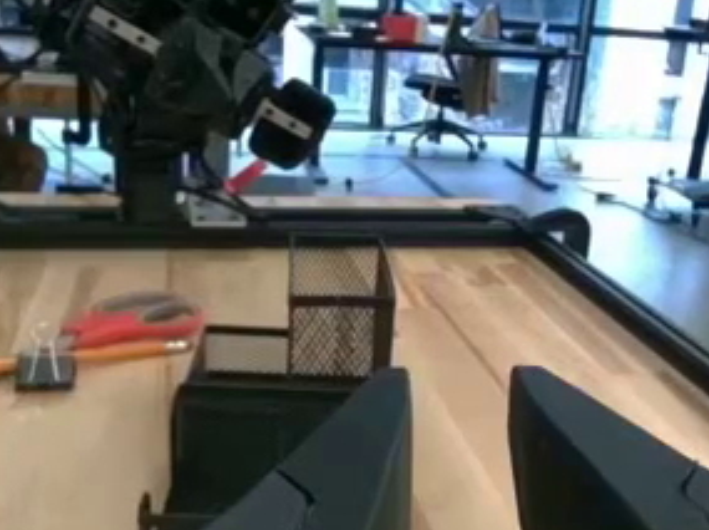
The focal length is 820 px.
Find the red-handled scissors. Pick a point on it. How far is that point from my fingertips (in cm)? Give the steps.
Where the fingertips would meet: at (477, 412), depth ≈ 10.9 cm
Red-handled scissors: at (145, 314), depth ≈ 59.0 cm
Forward = object depth - fingertip depth = 59.0 - 10.9 = 48.1 cm
Right of the fingertips ≈ -19.5 cm
Down from the fingertips ≈ 1.1 cm
Straight-line distance = √(forward² + right² + down²) = √(48.1² + (-19.5)² + 1.1²) = 51.9 cm
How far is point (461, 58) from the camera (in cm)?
441.3
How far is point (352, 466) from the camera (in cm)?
7.5
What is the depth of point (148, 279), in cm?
65.9
